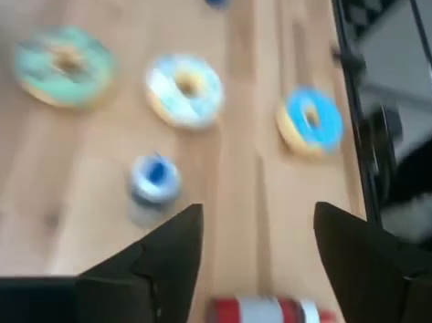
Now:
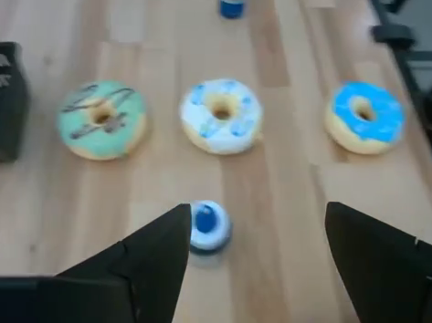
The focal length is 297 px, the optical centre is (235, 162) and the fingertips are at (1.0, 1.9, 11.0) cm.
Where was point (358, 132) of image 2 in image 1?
[304, 136]
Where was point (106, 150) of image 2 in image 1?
[66, 98]
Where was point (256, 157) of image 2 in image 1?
[210, 137]
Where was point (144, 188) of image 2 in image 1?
[97, 143]
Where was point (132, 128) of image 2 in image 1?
[97, 83]
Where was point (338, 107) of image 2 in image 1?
[291, 110]
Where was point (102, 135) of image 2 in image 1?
[65, 84]
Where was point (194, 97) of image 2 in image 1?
[164, 68]
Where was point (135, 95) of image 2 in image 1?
[105, 52]
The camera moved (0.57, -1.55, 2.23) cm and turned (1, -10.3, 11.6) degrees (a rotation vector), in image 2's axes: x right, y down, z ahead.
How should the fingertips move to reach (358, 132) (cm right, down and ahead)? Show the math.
Match in image 1: (304, 136)
Lens distortion: small
Without the rotation = (304, 136) rotated by (-1, 10.3, -11.6) degrees = (356, 120)
Parallax in y = 120 - 132 = -12 px
Pixels from centre = 120 - 162 = -42 px
Depth = (focal length * move down - pixels from centre * move ahead) / parallax = (297 * (-1.55) - (-42) * 2.23) / (-12) = (-460.35 - (-93.66)) / (-12) = -366.69 / (-12) = 30.6 cm
Right of the camera = (x - centre x) * depth / focal length = (358 - 235) * 30.6 / 297 = 12.7 cm
Down from the camera = (y - centre y) * depth / focal length = (132 - 162) * 30.6 / 297 = -3.1 cm
From the fingertips = (right, down, depth) - fingertips = (12.7, -3.1, 30.6) - (1.0, 1.9, 11.0) = (11.7, -5.0, 19.6) cm
Between the fingers? no
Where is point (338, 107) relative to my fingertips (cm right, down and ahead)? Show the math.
Match in image 1: (291, 110)
Lens distortion: small
Without the rotation = (291, 110) rotated by (-1, 10.3, -11.6) degrees = (336, 97)
Parallax in y = 97 - 107 = -10 px
Pixels from centre = 97 - 162 = -65 px
Depth = (focal length * move down - pixels from centre * move ahead) / parallax = (297 * (-1.55) - (-65) * 2.23) / (-10) = (-460.35 - (-144.95)) / (-10) = -315.4 / (-10) = 31.5 cm
Right of the camera = (x - centre x) * depth / focal length = (338 - 235) * 31.5 / 297 = 10.9 cm
Down from the camera = (y - centre y) * depth / focal length = (107 - 162) * 31.5 / 297 = -5.8 cm
From the fingertips = (right, down, depth) - fingertips = (10.9, -5.8, 31.5) - (1.0, 1.9, 11.0) = (9.9, -7.7, 20.5) cm
Between the fingers? no
